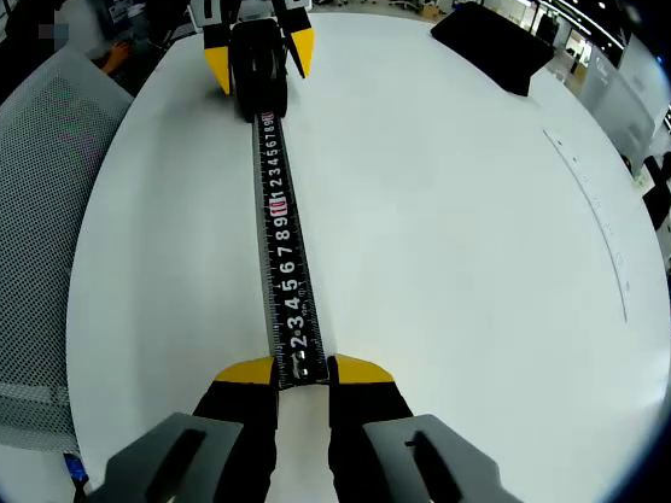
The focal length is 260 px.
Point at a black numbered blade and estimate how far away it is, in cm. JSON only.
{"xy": [297, 345], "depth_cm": 11.3}
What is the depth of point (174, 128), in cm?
22.4
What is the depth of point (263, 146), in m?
0.187
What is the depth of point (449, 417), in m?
0.099
